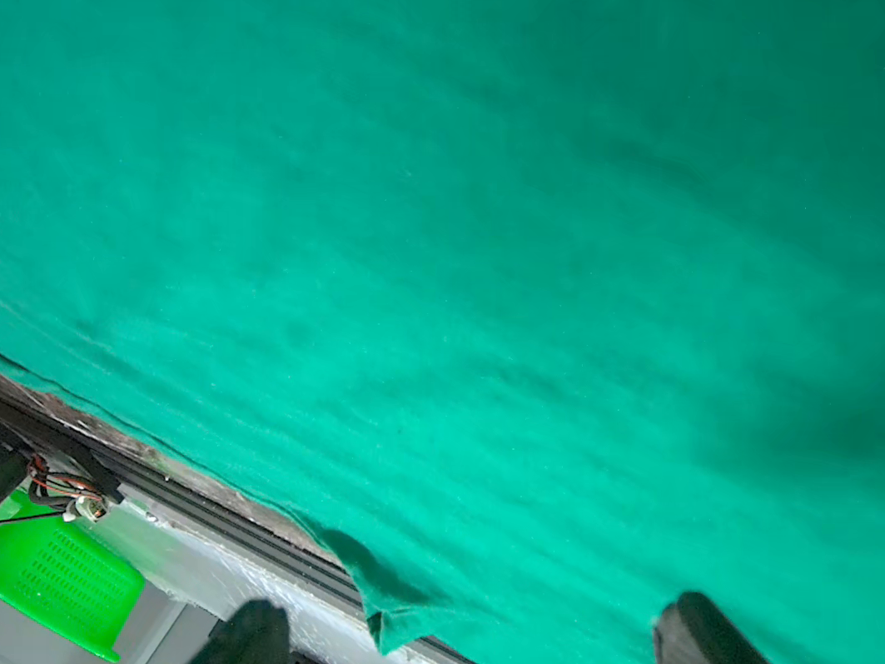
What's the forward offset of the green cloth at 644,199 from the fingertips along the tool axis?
Around 8 mm forward.
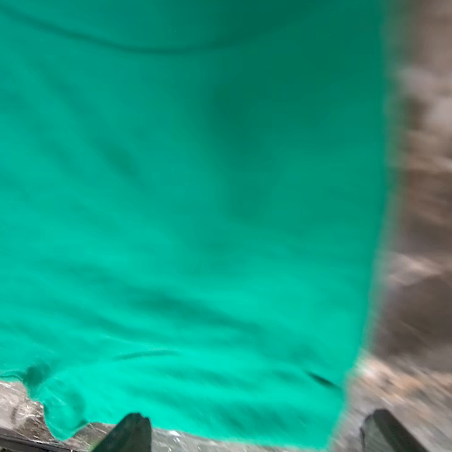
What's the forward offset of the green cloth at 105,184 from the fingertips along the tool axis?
Around 25 mm forward.
